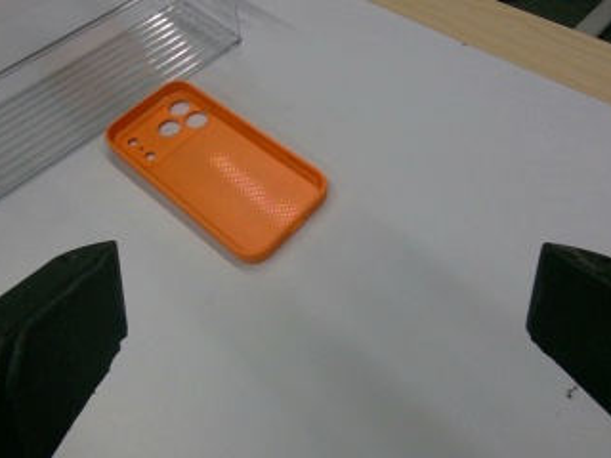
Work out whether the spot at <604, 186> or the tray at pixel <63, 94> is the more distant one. the tray at pixel <63, 94>
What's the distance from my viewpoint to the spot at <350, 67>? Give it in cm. roughly 32.1 centimetres
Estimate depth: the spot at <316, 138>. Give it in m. roughly 0.287 metres
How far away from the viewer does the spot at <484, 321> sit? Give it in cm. roughly 21.9 centimetres
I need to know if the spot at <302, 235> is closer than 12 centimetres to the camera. no
